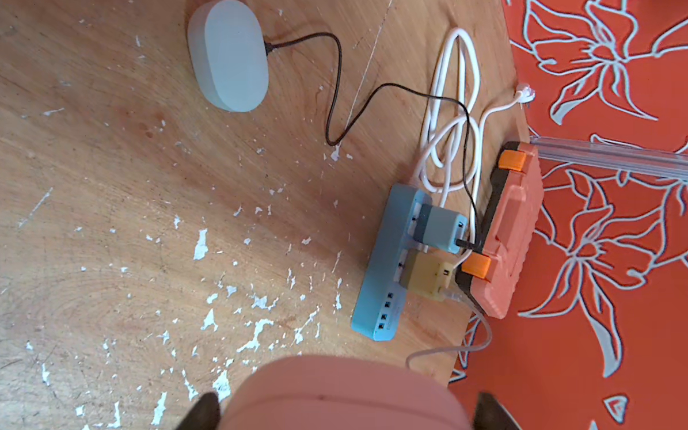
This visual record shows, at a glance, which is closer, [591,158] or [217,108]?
[217,108]

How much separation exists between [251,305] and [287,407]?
247mm

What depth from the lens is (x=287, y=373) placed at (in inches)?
3.07

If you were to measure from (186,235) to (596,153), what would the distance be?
88.1 cm

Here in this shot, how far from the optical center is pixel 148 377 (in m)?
0.25

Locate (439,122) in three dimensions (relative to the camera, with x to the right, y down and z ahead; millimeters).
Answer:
(121, -110, 483)

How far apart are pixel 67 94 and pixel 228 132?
0.302 feet

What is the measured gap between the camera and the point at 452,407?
0.08 m

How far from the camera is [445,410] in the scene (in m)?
0.08

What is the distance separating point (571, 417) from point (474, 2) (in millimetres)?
674

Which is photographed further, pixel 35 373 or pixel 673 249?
pixel 673 249

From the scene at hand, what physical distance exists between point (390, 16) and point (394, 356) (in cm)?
39.3

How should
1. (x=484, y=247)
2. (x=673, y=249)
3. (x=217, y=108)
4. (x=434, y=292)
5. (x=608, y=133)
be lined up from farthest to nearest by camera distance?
1. (x=608, y=133)
2. (x=673, y=249)
3. (x=484, y=247)
4. (x=434, y=292)
5. (x=217, y=108)

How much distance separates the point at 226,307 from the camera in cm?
28.8

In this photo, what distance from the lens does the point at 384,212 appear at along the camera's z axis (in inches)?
16.91

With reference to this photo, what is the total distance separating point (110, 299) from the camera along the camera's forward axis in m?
0.22

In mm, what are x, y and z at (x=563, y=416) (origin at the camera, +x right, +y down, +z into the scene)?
(393, 335, 710)

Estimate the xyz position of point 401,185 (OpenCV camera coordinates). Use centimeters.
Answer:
(6.4, -3.2, 42.8)

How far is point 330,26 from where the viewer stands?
1.003 ft

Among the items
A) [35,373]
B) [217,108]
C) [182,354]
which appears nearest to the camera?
[35,373]

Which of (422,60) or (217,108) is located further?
(422,60)

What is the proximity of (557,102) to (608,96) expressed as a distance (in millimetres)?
88

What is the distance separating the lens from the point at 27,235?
185mm
